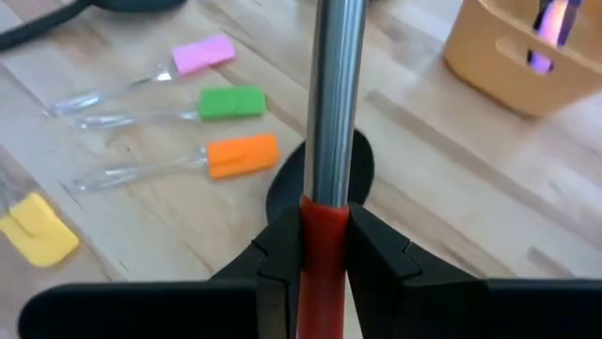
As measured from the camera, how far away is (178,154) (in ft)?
0.871

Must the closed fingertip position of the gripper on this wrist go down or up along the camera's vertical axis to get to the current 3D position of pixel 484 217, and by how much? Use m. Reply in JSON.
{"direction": "down", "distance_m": 0.022}

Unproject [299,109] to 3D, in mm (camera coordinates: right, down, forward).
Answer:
(0, -55, 289)

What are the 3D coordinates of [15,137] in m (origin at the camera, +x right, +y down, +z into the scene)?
(-0.249, -0.027, 0.265)

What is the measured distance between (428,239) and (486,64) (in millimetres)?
168

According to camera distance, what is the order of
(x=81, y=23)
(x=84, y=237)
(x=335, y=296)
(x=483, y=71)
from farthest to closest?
(x=81, y=23) → (x=483, y=71) → (x=84, y=237) → (x=335, y=296)

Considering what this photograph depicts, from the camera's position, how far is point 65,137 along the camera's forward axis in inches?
10.53

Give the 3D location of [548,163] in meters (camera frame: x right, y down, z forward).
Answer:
(0.227, -0.005, 0.276)

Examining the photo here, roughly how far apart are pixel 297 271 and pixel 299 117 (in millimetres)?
221

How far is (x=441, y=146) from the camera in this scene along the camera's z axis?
0.917ft

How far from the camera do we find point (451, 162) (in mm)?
273

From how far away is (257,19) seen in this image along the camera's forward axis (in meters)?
0.334

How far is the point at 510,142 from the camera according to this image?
28.3 centimetres

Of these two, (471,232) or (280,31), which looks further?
(280,31)

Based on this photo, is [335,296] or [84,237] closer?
[335,296]

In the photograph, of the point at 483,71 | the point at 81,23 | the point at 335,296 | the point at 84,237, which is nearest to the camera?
the point at 335,296

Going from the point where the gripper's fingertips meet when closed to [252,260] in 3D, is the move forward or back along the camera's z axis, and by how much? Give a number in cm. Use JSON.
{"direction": "back", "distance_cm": 4.3}

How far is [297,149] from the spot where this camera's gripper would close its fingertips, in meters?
0.156

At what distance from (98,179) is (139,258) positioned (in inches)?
3.10

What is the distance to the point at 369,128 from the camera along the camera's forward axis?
284 mm

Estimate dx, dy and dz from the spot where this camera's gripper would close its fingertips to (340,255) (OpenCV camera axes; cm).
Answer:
(0.2, 0.9, -1.4)

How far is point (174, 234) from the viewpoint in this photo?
23.8 centimetres

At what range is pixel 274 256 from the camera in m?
0.068

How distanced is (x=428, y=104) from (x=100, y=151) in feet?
0.999

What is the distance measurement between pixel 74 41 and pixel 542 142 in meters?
0.472

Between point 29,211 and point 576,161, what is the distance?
1.528 feet

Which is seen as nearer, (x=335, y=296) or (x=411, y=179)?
(x=335, y=296)
